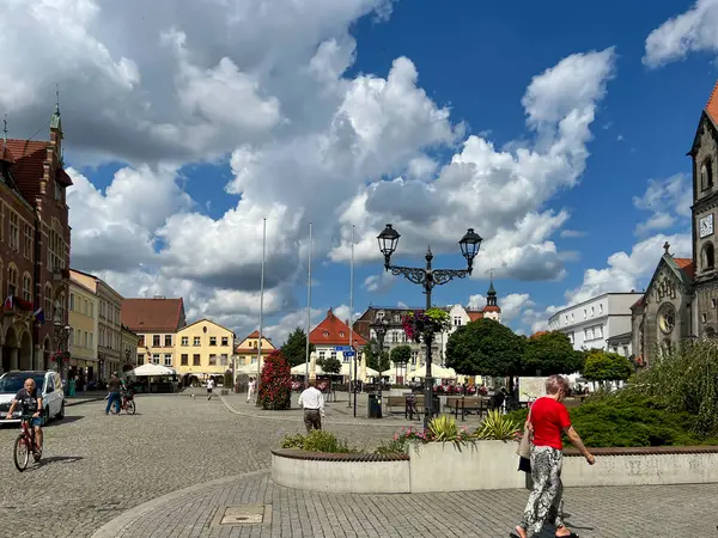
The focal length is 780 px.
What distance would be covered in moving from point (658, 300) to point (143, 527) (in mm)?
77598

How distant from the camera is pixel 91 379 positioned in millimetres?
74188

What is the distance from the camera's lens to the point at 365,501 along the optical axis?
10.4 metres

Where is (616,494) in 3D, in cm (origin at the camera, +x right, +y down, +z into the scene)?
(364, 318, 1099)

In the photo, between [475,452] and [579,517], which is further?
[475,452]

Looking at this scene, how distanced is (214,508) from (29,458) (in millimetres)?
7023

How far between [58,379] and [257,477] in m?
17.5

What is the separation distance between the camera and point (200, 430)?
23.5 meters

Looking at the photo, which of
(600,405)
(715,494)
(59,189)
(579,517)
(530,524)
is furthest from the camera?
(59,189)

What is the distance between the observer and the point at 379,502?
10.4 metres

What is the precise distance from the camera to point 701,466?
1202 cm

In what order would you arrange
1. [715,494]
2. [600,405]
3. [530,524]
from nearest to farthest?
[530,524], [715,494], [600,405]

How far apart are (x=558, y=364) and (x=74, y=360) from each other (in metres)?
43.7

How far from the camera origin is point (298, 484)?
1136 cm

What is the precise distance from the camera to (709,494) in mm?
10992

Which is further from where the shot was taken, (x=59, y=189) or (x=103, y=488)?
(x=59, y=189)

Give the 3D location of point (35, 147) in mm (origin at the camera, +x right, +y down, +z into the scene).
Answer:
(-22736, -8531, 54750)

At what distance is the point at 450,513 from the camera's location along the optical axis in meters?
9.53

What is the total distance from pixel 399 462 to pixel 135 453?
26.7 ft

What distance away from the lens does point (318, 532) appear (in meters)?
8.44

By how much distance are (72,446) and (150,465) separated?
4561mm

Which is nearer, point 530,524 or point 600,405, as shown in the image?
point 530,524

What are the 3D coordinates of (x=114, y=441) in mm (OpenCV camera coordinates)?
(-6191, 4374, 19719)
